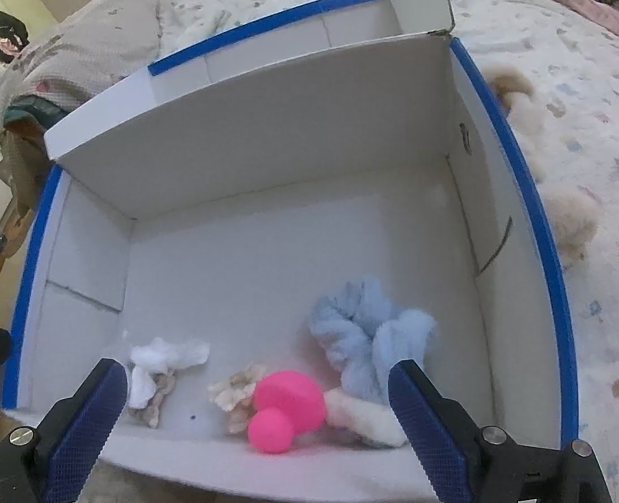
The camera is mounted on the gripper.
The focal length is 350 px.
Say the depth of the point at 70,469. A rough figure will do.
~6 cm
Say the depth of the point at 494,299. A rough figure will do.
~20 cm
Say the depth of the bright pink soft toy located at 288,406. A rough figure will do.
~18 cm
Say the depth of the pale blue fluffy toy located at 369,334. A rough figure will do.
~21 cm
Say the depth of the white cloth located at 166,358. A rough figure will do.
~25 cm
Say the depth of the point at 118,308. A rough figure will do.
~30 cm
